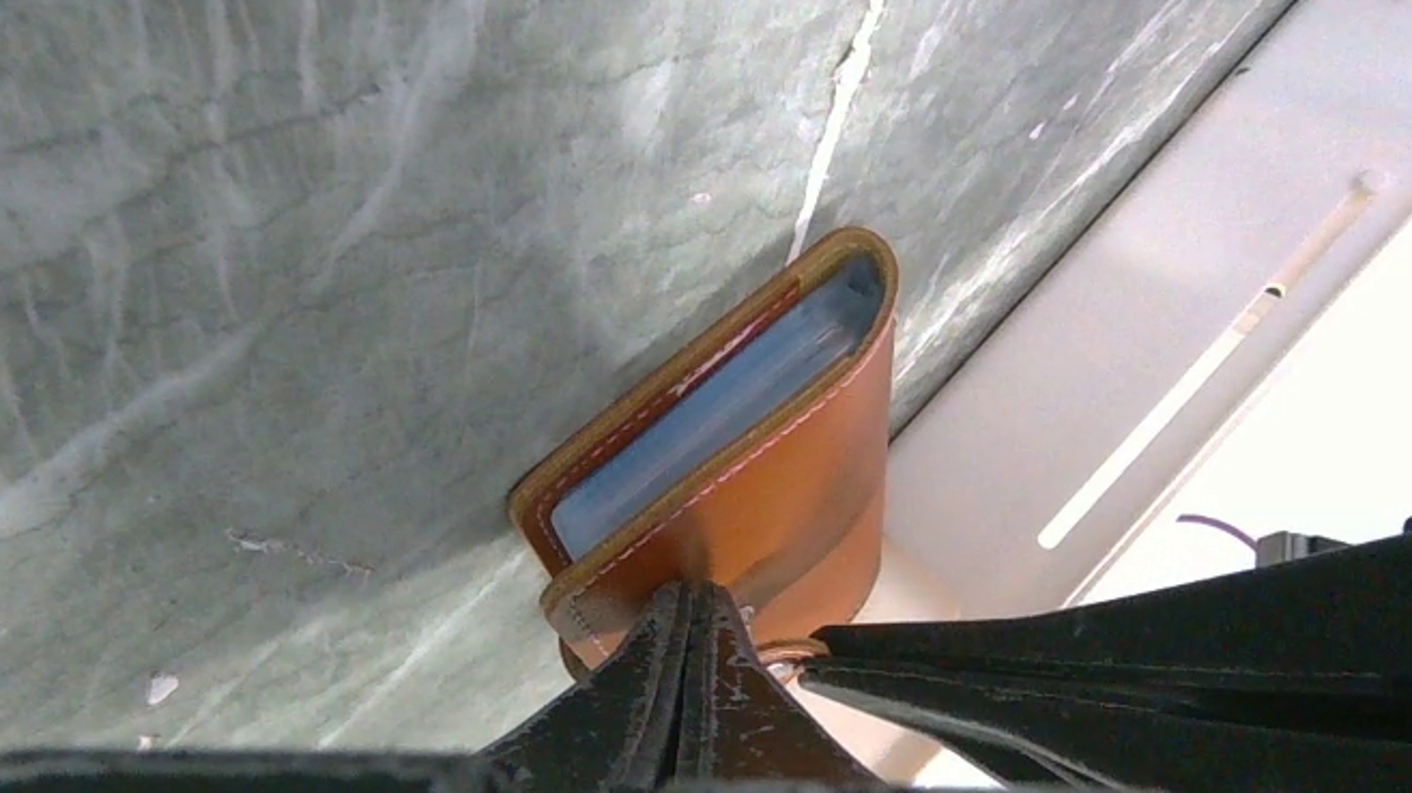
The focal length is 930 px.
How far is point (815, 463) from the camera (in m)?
0.151
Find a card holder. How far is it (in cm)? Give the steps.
Pixel: (714, 484)
Opposite edges: (565, 643), (888, 386)
Apparent size = sqrt((888 - 565)**2 + (643 - 386)**2) = 413 px
True size ~ 6.6 cm
Distance from the camera = focal length * true size / apparent size = 930 * 6.6 / 413 = 14.9 cm
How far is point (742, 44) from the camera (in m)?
0.106
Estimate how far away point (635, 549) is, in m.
0.133
